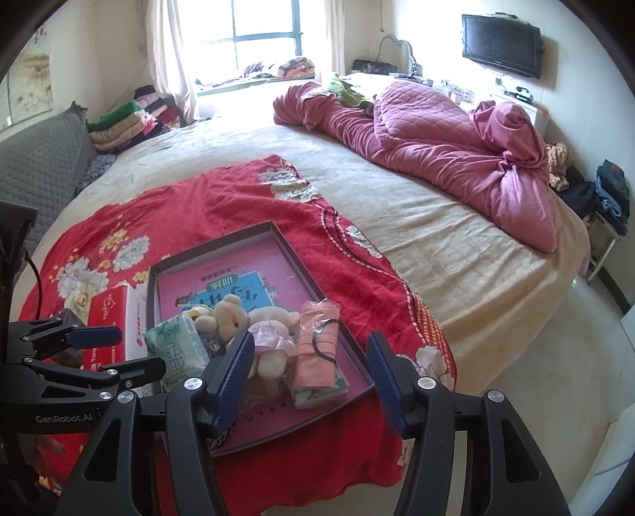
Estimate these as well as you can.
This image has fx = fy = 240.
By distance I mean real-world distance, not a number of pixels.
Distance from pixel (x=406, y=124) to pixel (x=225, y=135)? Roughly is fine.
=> Between pixel (x=225, y=135) and pixel (x=406, y=124), the distance is 85 centimetres.
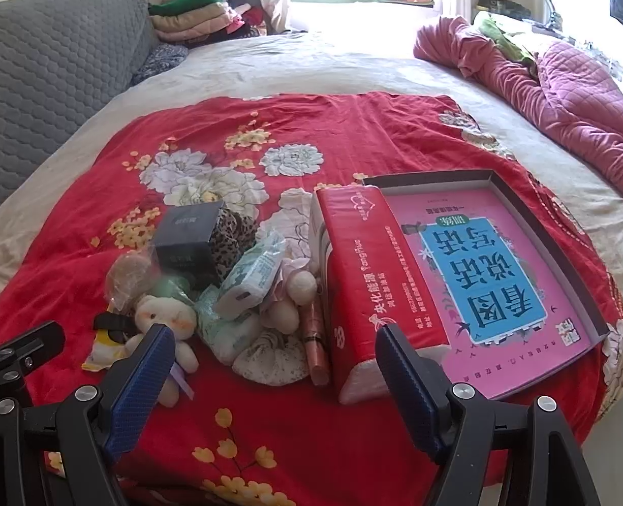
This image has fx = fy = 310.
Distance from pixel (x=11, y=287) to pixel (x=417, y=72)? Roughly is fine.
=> Between pixel (x=417, y=72) and pixel (x=11, y=287), the distance is 119 centimetres.
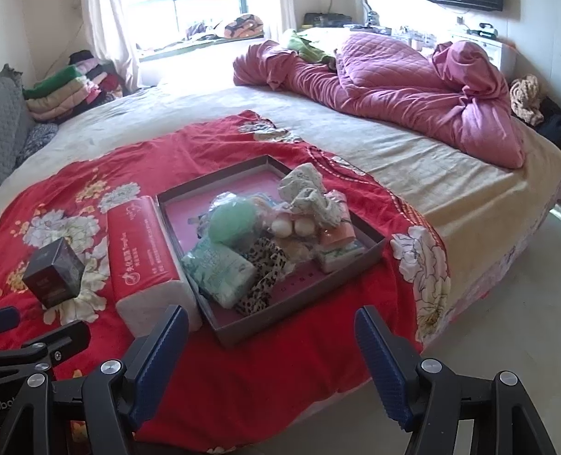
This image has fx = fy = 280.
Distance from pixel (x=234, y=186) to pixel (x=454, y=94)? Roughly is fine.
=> Between pixel (x=454, y=94) and pixel (x=234, y=186), the distance is 73 centimetres.
